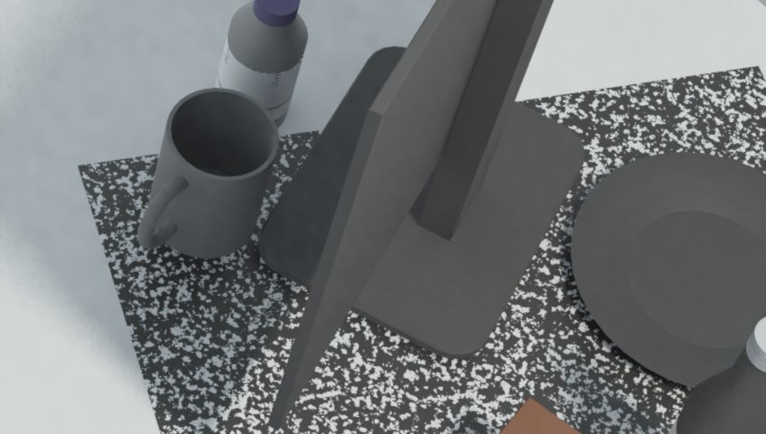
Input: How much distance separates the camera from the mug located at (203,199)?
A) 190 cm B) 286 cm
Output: A)
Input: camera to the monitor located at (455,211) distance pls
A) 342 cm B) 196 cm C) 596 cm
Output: B)
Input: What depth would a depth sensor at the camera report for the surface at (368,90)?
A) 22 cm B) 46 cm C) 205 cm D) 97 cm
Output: C)
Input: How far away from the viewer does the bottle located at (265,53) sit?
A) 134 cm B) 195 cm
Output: B)
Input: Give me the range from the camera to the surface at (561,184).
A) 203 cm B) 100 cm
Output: A)
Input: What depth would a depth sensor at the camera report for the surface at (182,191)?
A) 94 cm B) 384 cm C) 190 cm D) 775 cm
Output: C)
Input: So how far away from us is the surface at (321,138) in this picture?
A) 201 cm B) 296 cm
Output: A)
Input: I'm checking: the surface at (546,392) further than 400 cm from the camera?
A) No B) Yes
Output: A)
